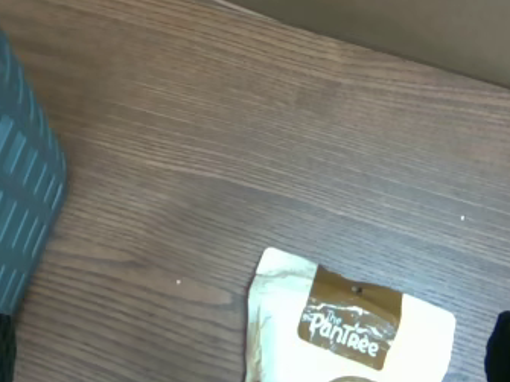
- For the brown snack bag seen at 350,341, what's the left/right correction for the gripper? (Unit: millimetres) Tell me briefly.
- Best guess: 76 millimetres right.
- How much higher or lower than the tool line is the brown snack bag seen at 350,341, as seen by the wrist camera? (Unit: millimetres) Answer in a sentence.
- Go 203 millimetres down.
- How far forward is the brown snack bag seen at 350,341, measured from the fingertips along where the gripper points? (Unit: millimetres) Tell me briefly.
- Still 192 millimetres.
